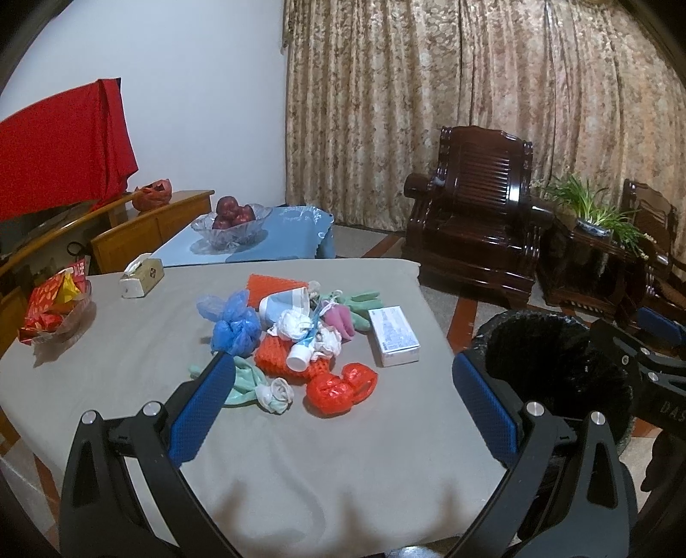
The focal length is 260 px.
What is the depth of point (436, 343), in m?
0.403
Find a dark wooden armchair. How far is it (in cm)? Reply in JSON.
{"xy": [475, 219], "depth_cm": 156.1}
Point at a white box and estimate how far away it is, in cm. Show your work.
Pixel: (394, 341)
Opposite edges: (376, 340), (413, 330)
Size in the image = sqrt((413 - 376)^2 + (340 - 330)^2) = 38 px
Real size: about 5.8 cm
Distance = focal length * real size / size in the image = 260 * 5.8 / 38 = 39.7 cm
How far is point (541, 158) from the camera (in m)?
1.402
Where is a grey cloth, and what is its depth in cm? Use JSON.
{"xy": [300, 450], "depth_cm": 25.0}
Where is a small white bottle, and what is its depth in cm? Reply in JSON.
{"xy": [298, 358], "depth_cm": 30.5}
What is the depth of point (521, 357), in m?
0.418
